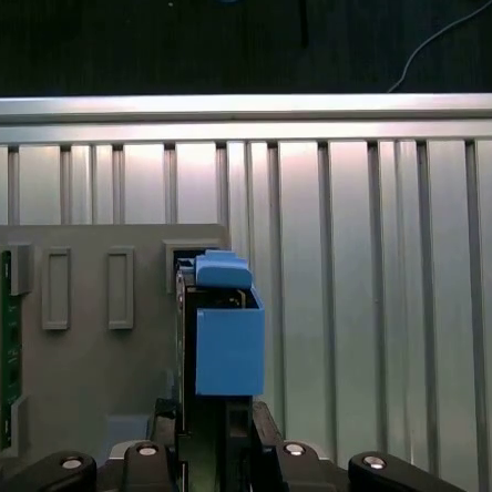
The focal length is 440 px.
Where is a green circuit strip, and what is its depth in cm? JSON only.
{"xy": [11, 331], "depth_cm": 30.4}
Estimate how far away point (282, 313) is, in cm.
33.7
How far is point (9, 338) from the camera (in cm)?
30.1
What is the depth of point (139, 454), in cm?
10.9
